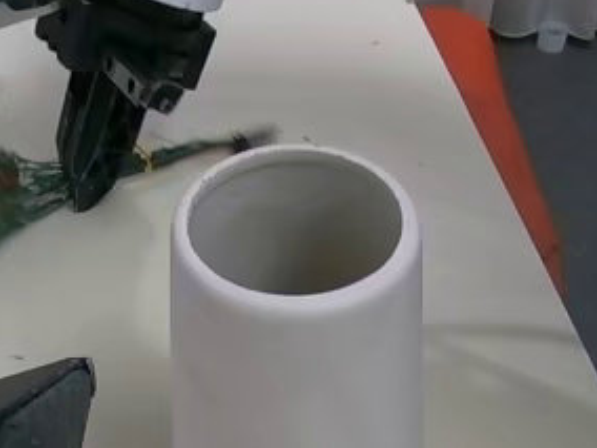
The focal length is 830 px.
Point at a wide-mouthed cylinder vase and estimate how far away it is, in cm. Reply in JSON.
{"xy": [295, 390], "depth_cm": 18.7}
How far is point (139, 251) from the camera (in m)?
0.38
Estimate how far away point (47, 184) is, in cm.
40.5
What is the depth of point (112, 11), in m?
0.33
